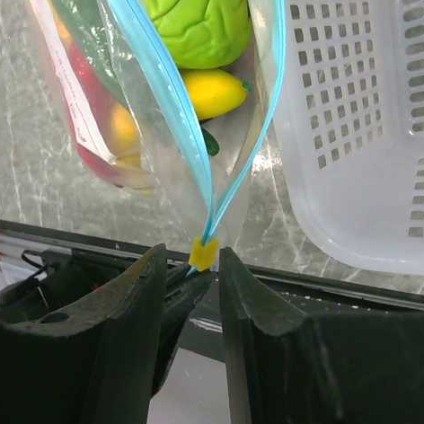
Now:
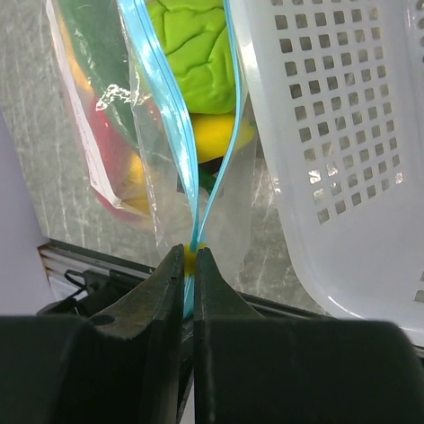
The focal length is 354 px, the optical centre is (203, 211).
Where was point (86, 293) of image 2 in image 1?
[46, 274]
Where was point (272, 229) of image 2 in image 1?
[251, 192]
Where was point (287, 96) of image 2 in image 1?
[292, 40]
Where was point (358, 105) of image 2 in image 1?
[350, 59]
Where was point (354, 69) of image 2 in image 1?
[346, 21]
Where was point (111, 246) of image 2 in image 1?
[74, 223]
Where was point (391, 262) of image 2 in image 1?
[381, 206]
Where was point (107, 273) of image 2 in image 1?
[69, 252]
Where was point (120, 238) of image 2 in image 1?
[84, 213]
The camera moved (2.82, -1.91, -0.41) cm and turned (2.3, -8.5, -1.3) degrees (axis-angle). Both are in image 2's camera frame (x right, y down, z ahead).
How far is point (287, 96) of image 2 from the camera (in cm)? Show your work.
Match in image 1: (292, 40)
Lens distortion: small
With the camera's turn undone = (292, 40) rotated by (-2.3, 8.5, 1.3) degrees = (352, 52)
Shift in x = 352 - 287 = 65 px
Pixels from centre = 352 - 203 = 149 px
Depth = (focal length * move right - pixels from centre * move ahead) / shift = (354 * 2.82 - 149 * (-0.41)) / 65 = (998.28 - (-61.09)) / 65 = 1059.37 / 65 = 16.3 cm
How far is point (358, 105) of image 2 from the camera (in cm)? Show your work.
Match in image 1: (350, 59)
Lens distortion: small
With the camera's turn undone = (350, 59) rotated by (-2.3, 8.5, 1.3) degrees = (417, 69)
Shift in x = 417 - 358 = 59 px
Pixels from centre = 417 - 203 = 214 px
Depth = (focal length * move right - pixels from centre * move ahead) / shift = (354 * 2.82 - 214 * (-0.41)) / 59 = (998.28 - (-87.74)) / 59 = 1086.02 / 59 = 18.4 cm
